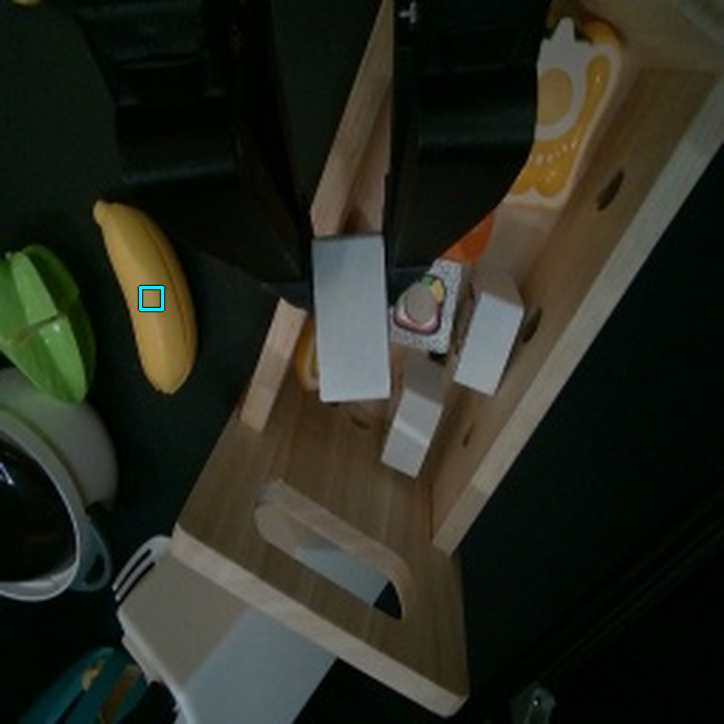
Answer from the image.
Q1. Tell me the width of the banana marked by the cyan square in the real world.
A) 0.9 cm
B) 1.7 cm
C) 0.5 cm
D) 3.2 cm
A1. D

